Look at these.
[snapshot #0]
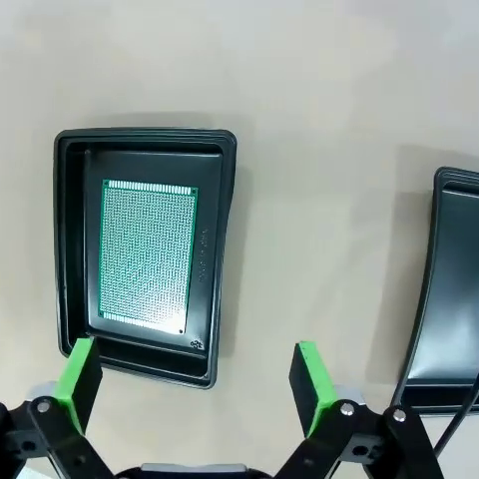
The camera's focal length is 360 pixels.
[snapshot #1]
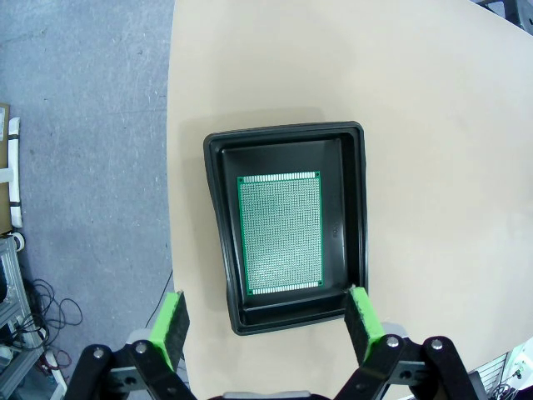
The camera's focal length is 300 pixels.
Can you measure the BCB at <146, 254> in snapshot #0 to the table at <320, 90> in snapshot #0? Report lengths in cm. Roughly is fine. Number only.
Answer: 19
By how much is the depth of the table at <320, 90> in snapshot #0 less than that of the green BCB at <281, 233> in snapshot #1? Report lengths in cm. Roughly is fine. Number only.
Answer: 6
